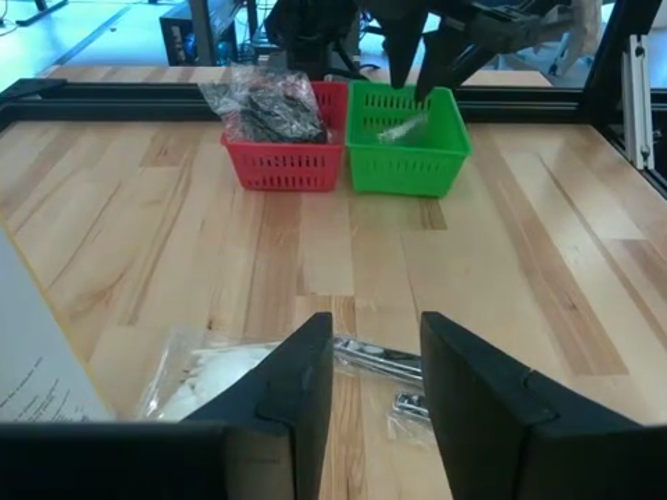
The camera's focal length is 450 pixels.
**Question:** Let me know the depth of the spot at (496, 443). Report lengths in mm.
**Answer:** 66 mm

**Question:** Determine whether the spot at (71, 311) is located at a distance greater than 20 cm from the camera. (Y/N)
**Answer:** Y

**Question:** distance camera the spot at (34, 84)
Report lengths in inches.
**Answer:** 23.3 in

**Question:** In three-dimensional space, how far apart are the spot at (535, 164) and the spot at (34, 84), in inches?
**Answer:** 24.9 in

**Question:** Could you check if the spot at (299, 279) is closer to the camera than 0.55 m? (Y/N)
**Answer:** Y

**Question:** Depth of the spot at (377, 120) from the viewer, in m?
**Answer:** 0.523 m

